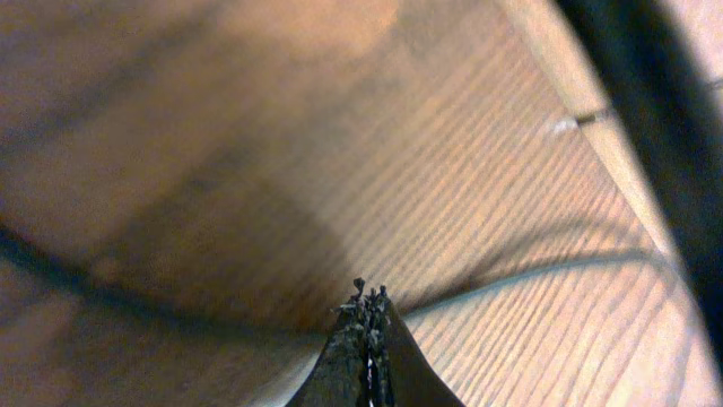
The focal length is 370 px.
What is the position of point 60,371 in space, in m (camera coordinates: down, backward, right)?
(0.038, -0.081, -0.067)

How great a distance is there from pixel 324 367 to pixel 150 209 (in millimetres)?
59

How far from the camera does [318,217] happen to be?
10.9 centimetres

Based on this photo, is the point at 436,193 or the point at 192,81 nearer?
the point at 192,81

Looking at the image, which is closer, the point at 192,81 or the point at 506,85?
the point at 192,81

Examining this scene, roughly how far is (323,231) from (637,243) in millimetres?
158

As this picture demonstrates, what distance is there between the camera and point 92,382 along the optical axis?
8.3cm

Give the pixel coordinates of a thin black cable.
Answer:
(542, 271)

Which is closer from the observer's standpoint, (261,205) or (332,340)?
(332,340)

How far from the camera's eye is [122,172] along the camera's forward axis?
0.294 feet

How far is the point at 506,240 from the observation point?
139mm

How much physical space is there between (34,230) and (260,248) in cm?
5.0

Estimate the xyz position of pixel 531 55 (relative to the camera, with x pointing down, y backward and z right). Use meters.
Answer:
(-0.061, -0.153, 0.073)

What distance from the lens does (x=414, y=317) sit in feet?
0.386

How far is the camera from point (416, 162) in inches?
4.94

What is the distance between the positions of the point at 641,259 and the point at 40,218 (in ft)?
0.749

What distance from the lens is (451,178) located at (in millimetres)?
130

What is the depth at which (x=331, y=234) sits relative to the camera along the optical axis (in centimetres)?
11.0
